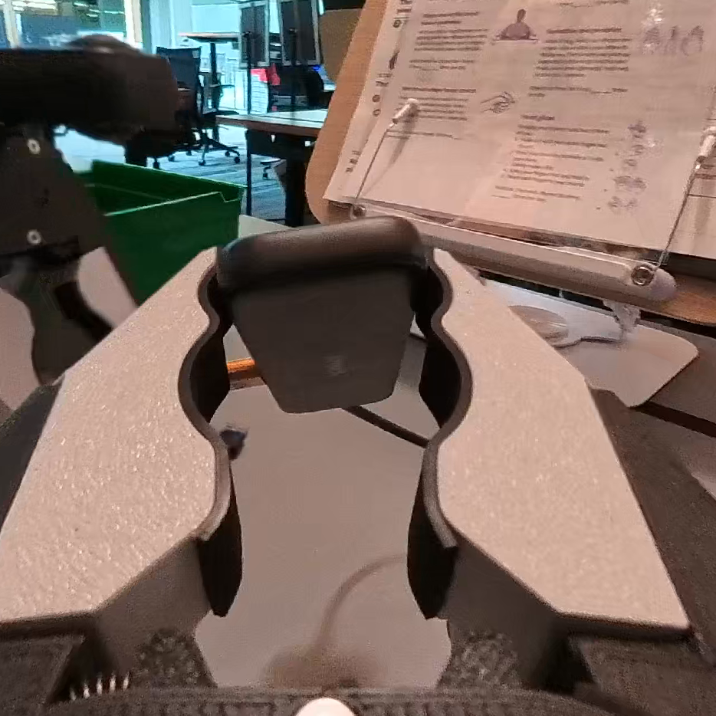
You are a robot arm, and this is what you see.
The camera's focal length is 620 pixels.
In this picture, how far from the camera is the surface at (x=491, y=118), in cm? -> Approximately 41.3 cm.
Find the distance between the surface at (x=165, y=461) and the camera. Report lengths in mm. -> Looks like 79 mm.
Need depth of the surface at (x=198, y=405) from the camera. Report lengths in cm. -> Somewhere near 10.0 cm.
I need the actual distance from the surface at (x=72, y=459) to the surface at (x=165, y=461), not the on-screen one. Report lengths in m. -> Looks like 0.012 m.
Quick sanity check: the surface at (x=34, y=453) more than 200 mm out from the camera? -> no
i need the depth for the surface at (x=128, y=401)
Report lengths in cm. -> 8.8 cm from the camera.
